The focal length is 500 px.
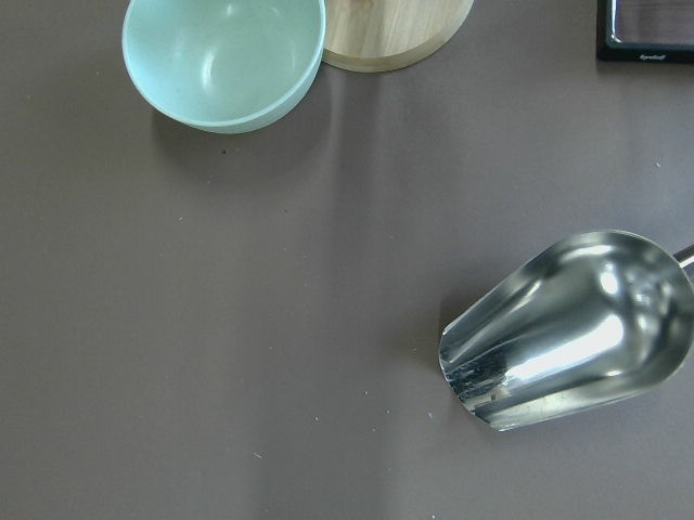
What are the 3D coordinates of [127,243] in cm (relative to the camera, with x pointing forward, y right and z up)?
(37.1, -16.3, 1.1)

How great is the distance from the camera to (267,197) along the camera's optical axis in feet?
1.193

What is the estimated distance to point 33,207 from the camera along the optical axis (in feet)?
1.258

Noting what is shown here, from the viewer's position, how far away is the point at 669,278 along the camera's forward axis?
0.958 feet

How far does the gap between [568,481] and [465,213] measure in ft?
0.603

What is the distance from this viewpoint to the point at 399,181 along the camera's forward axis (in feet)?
1.163

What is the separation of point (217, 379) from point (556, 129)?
29.3 cm

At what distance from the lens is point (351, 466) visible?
1.087ft

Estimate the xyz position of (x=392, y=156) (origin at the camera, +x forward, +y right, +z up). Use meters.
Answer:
(0.358, 0.031, 0.073)

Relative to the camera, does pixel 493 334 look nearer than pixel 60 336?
Yes

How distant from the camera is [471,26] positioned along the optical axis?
14.36 inches

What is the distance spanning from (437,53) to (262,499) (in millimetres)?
335

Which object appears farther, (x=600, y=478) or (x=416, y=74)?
(x=416, y=74)

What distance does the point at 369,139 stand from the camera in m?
0.361

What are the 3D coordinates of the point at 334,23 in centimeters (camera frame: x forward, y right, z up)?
(36.6, -1.0, 17.2)

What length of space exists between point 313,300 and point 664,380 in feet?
0.724

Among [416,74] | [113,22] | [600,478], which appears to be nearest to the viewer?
[600,478]

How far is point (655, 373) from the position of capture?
0.297m

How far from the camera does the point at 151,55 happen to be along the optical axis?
341mm

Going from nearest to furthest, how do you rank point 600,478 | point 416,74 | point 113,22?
point 600,478, point 416,74, point 113,22

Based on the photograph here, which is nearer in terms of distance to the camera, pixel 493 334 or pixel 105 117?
pixel 493 334

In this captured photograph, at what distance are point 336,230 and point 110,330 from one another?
0.589 ft

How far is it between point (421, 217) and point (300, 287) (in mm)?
98
